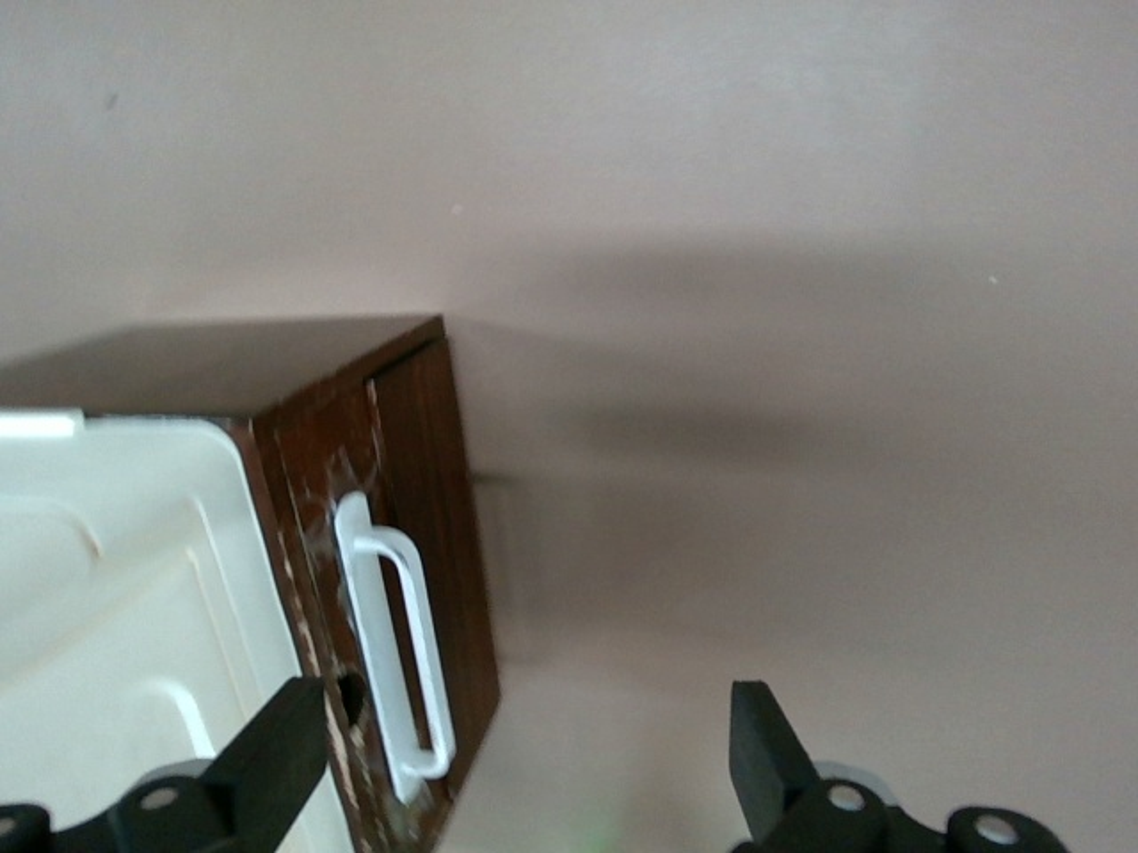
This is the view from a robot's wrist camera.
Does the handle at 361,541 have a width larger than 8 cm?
no

